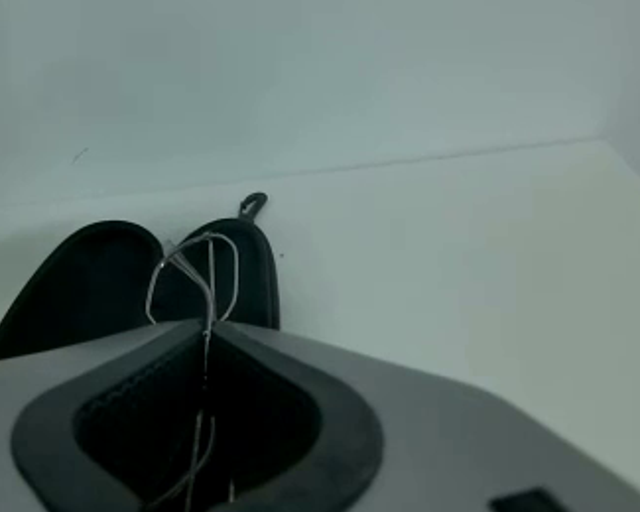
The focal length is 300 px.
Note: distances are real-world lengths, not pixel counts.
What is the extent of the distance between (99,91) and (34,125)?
3.25 inches

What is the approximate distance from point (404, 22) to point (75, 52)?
209 mm

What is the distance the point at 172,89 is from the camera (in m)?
0.153

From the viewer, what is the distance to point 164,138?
7.22 inches

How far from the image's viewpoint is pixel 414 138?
0.683 ft

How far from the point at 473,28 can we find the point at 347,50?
0.079 m

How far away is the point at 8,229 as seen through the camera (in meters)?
0.208

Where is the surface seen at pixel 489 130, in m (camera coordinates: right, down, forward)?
(0.130, -0.083, 0.210)

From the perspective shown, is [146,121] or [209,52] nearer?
[209,52]

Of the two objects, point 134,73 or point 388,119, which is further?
point 388,119

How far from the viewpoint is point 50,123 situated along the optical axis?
15.3cm

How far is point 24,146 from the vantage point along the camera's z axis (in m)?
0.165

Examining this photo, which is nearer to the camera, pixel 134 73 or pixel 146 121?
pixel 134 73

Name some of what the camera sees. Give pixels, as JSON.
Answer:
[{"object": "thin wire glasses", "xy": [203, 274]}]

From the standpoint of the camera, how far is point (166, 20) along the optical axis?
118 millimetres

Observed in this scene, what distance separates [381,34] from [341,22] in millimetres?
24

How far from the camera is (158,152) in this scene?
0.632 ft

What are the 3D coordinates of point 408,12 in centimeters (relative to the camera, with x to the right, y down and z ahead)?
(5.9, -12.8, 13.7)
